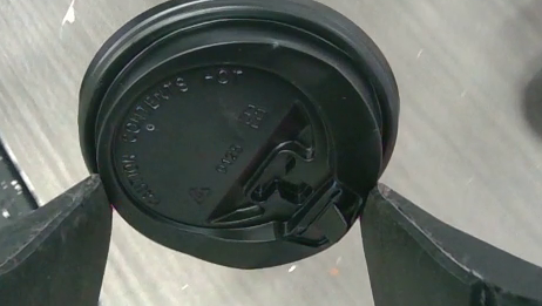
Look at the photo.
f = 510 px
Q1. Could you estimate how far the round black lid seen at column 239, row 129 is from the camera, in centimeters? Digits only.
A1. 12.9

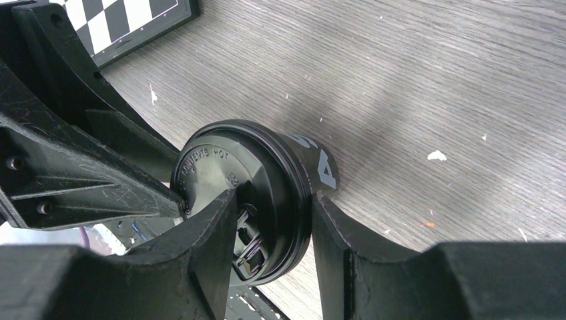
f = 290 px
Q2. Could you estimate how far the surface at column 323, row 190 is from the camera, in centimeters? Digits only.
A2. 20.3

